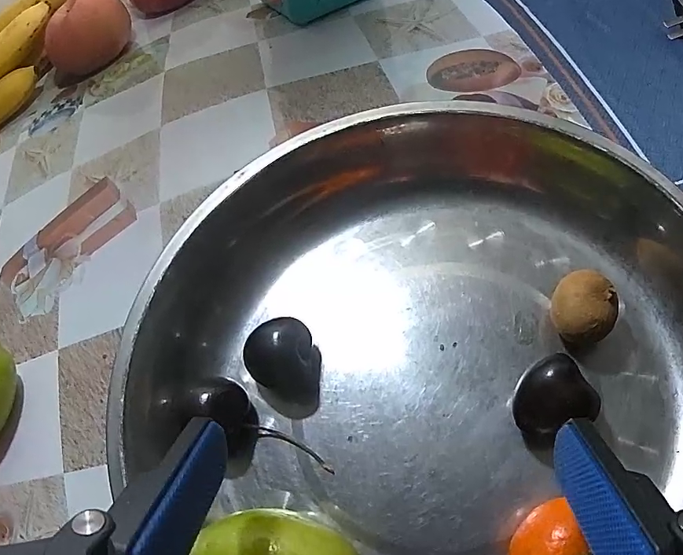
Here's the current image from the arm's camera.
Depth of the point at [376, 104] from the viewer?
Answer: 0.241 m
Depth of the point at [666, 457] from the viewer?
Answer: 0.135 m
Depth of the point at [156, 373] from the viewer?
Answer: 0.167 m
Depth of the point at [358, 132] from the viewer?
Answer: 0.194 m
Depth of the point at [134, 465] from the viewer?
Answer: 0.146 m
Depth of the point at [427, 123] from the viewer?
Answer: 0.191 m
